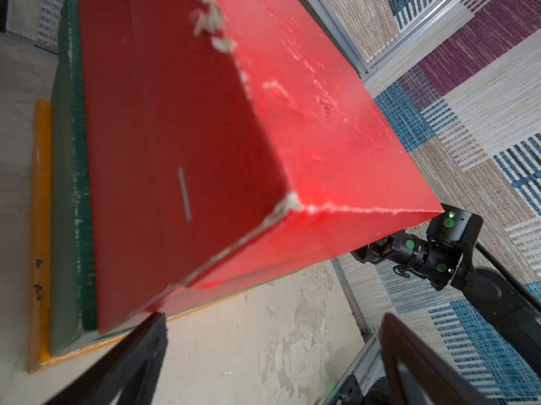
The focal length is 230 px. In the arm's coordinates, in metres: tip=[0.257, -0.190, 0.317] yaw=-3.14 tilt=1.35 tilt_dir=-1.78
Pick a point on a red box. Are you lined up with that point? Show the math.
Red box: at (208, 139)
Where the gripper would land if it went straight down: (89, 398)
Offset right in the image ≈ -0.061 m (measured in the arm's xy plane; from this camera angle, the point appears right of the landing spot)
Offset up in the image ≈ 0.023 m
Image right, in the arm's axes = (cos(yaw), sin(yaw)) = (cos(-3.14), sin(-3.14)) = (-1.000, -0.002)
Image up, in the arm's axes = (-sin(yaw), cos(yaw)) = (0.002, -1.000)
Move = offset right × image right + offset up × image up = -0.061 × (-1.000, -0.002) + 0.023 × (0.002, -1.000) = (0.061, -0.023) m
Target = tip + move = (0.257, -0.190) + (0.061, -0.023) = (0.318, -0.213) m
Length of the move = √(0.061² + (-0.023)²) = 0.065 m
Lined up (within 0.02 m)? 0.065 ≥ 0.02, so no
